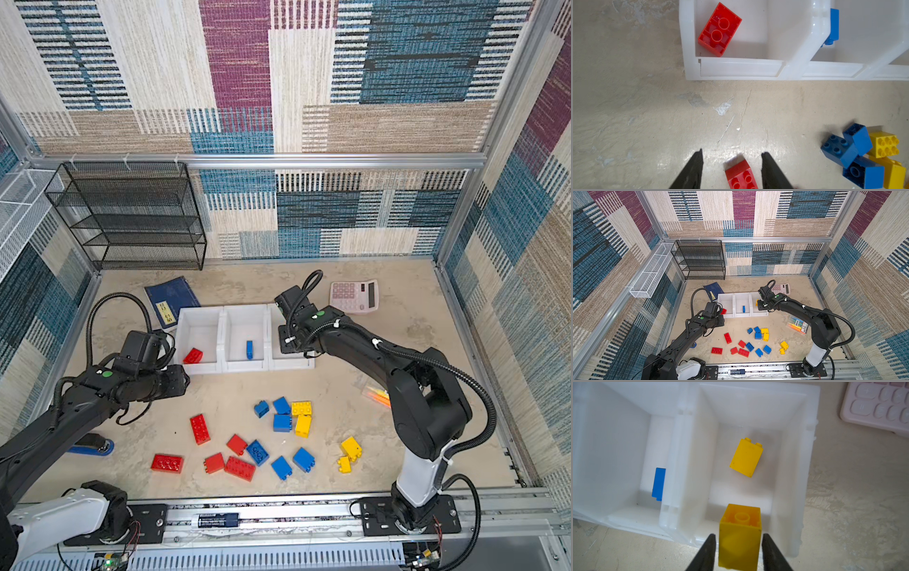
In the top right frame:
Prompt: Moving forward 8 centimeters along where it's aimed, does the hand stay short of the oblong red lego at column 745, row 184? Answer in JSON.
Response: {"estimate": false}

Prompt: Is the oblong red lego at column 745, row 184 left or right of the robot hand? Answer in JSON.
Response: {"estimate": "right"}

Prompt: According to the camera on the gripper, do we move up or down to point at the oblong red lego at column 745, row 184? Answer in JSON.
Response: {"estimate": "down"}

